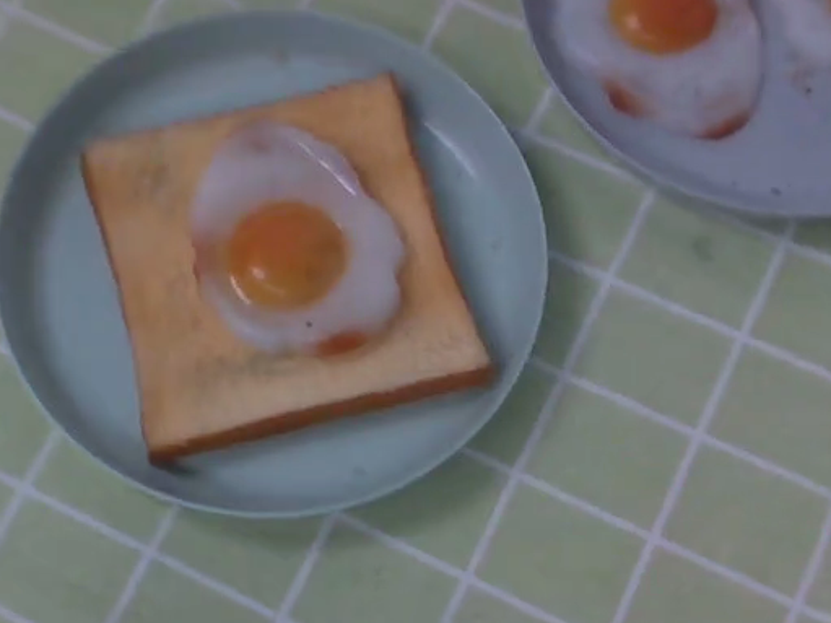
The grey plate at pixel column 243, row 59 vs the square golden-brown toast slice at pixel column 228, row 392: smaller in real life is the square golden-brown toast slice.
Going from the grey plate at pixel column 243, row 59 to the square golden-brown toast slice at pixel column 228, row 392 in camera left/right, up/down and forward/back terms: 3 millimeters left, 123 millimeters down and 60 millimeters back.
